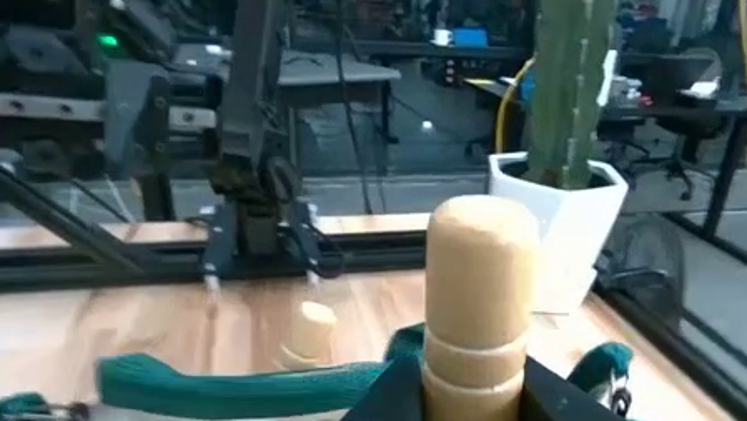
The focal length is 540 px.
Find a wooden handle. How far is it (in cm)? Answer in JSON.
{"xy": [481, 227], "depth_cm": 7.7}
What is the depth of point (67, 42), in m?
0.27
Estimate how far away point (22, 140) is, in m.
0.28
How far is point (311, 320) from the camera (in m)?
0.21
